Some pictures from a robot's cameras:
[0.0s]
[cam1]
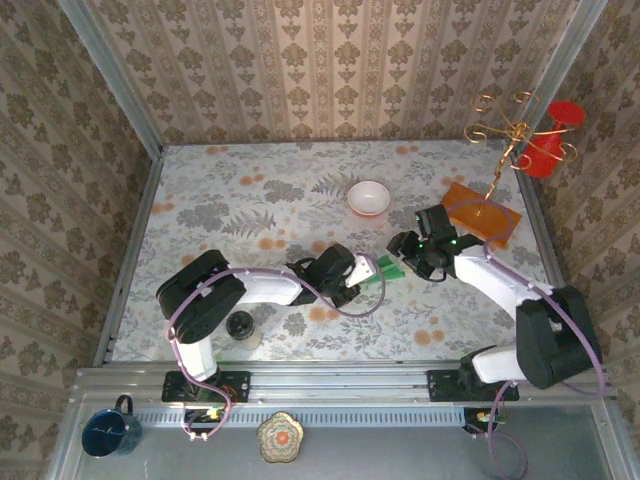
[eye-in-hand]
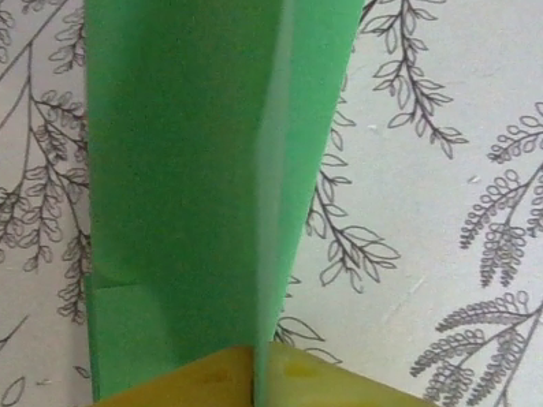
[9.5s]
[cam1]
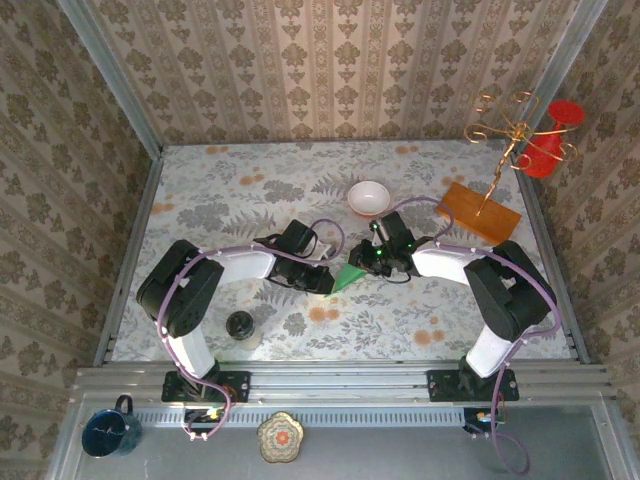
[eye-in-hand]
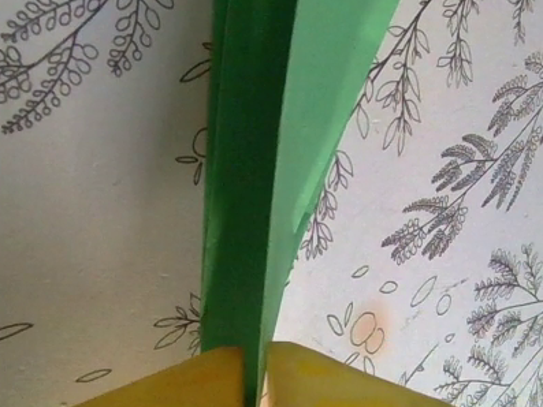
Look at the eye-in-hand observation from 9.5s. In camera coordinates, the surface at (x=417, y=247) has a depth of 13.9 centimetres.
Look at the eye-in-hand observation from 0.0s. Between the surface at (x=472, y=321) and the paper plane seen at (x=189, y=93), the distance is 7.1 centimetres.
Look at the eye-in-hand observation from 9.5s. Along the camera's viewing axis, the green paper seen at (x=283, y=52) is 8.8 centimetres out.
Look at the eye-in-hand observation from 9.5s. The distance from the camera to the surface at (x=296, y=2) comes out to 8.7 centimetres.
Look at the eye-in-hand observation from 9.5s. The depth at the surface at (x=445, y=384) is 15.9 centimetres.
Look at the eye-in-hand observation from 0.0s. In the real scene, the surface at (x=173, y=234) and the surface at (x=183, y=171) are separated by 1.3 centimetres, point to point.
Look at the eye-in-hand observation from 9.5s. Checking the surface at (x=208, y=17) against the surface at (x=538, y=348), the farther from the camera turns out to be the surface at (x=538, y=348).
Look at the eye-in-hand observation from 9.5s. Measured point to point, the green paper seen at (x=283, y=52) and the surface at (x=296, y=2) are 0.9 centimetres apart.
